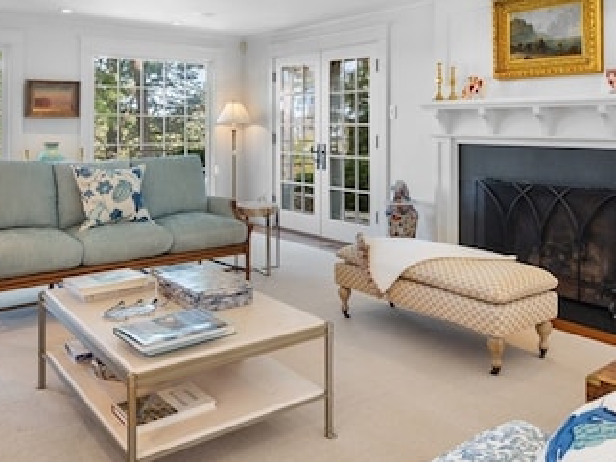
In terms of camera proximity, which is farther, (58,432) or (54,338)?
(54,338)

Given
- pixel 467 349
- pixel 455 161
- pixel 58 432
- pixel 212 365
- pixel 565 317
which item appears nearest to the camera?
pixel 212 365

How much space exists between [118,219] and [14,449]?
88.7 inches

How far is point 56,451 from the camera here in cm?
240

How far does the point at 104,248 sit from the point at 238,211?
1.16 metres

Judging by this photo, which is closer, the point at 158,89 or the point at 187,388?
the point at 187,388

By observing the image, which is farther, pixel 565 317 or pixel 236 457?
pixel 565 317

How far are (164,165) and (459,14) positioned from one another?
2651mm

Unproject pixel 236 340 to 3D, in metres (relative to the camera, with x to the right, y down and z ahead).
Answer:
(-0.25, 0.39, 2.26)

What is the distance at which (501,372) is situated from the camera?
3.06 m

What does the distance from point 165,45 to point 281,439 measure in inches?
222

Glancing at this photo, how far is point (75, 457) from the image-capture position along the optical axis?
236 cm

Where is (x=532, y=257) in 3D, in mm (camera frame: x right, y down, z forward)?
(1616, 190, 4414)

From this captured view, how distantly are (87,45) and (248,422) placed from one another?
5418 mm

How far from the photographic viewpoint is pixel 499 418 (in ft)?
8.46

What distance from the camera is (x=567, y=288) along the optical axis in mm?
4164

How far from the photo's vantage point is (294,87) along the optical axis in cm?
698

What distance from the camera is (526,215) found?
4.45m

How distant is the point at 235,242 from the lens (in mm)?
4761

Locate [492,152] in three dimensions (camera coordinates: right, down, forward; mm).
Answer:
(1420, -608, 4708)

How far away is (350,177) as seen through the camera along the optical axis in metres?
6.35

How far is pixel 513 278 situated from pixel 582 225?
4.17 feet

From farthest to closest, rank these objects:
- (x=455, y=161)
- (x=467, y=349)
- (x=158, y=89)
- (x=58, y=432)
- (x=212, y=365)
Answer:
(x=158, y=89) > (x=455, y=161) > (x=467, y=349) > (x=58, y=432) > (x=212, y=365)
